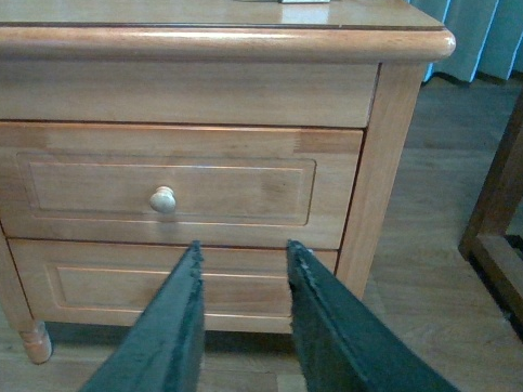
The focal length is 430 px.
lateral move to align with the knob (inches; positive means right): -1.8
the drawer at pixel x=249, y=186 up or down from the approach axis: down
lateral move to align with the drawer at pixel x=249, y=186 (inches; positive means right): 1.5
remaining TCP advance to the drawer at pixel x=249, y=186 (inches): 10.9
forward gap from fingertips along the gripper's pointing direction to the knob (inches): 10.3
